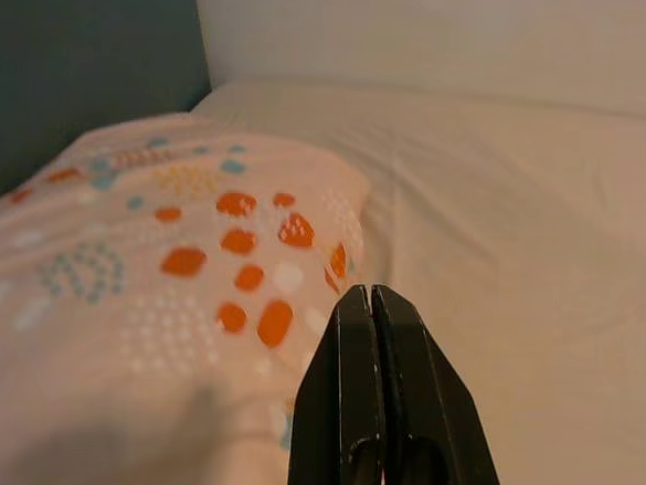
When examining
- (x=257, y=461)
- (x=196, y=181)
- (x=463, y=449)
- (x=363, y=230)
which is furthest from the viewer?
(x=363, y=230)

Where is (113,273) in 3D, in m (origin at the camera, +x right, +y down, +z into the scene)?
(-0.145, 0.021, 0.312)

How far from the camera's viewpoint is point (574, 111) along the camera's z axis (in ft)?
2.671

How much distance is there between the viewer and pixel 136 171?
40.6 cm

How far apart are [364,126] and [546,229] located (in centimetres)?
35.5

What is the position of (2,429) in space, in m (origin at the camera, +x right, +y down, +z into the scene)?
(-0.168, 0.098, 0.239)

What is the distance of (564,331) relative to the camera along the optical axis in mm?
454

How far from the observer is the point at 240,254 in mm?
345

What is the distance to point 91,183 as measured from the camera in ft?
1.271

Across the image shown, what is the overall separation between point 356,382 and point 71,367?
9.79 inches

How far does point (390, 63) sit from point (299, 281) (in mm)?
620

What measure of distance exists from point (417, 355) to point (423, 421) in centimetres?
1.4

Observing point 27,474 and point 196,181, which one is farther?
point 196,181

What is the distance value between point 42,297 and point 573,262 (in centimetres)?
53.2

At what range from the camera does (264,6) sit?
2.649 feet

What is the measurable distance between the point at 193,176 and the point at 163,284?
5.48 inches

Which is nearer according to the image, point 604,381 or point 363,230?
point 604,381

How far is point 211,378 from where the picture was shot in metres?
0.277

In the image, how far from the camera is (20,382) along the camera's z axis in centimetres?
25.6

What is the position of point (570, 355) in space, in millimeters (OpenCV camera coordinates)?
(244, 111, 434)

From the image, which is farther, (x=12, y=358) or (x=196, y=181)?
(x=196, y=181)

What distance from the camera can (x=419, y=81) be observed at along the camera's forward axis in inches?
33.28

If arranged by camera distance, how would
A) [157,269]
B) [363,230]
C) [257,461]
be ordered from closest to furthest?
[257,461]
[157,269]
[363,230]
